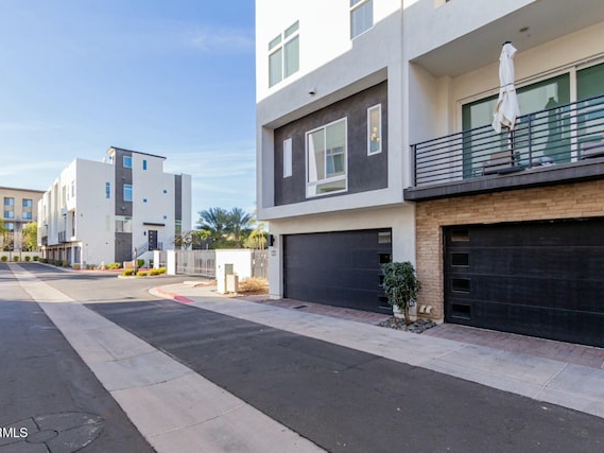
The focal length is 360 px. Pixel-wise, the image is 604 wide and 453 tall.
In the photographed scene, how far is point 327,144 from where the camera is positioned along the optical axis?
39.3 feet

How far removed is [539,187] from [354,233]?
5.04m

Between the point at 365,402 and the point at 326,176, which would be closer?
the point at 365,402

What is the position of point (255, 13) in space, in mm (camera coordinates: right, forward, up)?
(-1925, 14812, 8726)

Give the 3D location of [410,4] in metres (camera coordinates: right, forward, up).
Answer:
(2.68, 9.11, 5.51)

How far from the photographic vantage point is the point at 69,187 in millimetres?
41980

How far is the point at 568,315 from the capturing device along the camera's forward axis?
7238mm

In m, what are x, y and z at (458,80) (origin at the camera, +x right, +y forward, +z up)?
(4.19, 9.90, 3.94)

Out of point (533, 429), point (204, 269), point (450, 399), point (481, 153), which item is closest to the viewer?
point (533, 429)

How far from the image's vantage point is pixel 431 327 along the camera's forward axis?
8.65 m

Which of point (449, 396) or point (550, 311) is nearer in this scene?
point (449, 396)

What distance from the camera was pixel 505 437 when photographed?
385cm

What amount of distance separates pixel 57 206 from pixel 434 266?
178 feet

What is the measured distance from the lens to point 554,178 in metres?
6.78

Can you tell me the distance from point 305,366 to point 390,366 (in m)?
1.41

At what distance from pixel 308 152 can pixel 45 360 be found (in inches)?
367

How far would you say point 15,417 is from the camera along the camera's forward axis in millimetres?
4227

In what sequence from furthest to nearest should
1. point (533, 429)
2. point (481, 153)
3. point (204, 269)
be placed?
point (204, 269) > point (481, 153) > point (533, 429)

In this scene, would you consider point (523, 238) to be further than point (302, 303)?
No

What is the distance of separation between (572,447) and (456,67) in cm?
858

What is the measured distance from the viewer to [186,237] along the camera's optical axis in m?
40.7

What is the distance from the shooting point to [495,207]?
805 cm

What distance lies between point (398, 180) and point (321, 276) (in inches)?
182
